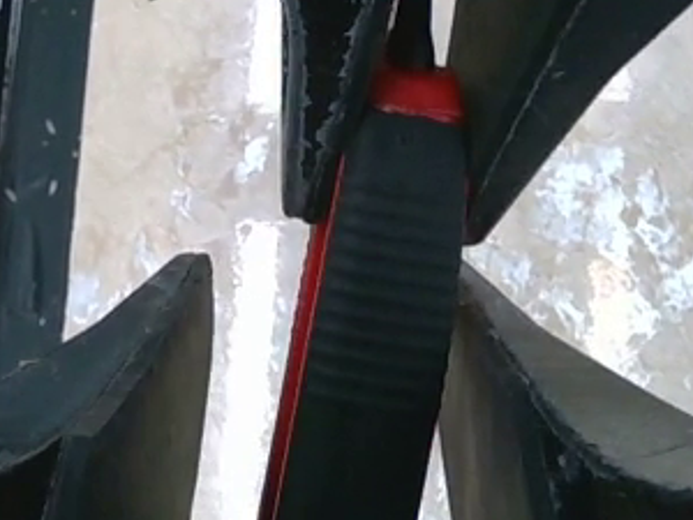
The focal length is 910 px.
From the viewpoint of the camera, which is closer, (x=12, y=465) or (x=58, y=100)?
(x=12, y=465)

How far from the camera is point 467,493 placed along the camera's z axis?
0.389 ft

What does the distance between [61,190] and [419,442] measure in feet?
0.962

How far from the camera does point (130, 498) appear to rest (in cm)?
9.0

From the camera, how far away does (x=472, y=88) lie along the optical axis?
0.345ft

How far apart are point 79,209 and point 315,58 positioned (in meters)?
0.290

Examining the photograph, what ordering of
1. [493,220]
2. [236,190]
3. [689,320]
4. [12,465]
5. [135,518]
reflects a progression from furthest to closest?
[236,190] > [689,320] > [493,220] > [135,518] > [12,465]

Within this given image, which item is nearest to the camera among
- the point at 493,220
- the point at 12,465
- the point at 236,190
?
the point at 12,465

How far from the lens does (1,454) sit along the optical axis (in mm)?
71

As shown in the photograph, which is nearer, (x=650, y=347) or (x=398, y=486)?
(x=398, y=486)

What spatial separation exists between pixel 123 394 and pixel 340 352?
0.086ft

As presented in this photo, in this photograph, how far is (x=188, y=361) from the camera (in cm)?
12.3

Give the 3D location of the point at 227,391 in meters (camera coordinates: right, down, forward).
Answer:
(-0.045, 0.049, 0.349)

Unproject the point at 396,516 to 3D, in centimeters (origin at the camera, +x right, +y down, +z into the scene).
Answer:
(0.6, 2.9, 10.6)

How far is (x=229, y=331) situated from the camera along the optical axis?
350 mm

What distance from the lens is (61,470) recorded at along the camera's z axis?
0.226 ft

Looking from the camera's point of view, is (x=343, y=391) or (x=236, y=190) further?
(x=236, y=190)

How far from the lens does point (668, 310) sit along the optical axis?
32.7 centimetres

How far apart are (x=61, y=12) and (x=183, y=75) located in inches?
2.45

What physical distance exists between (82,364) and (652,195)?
0.892ft

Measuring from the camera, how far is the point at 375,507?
0.347ft

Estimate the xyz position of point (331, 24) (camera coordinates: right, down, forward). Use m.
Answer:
(-0.001, -0.022, 0.085)

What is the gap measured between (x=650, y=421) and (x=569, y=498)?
0.051 feet
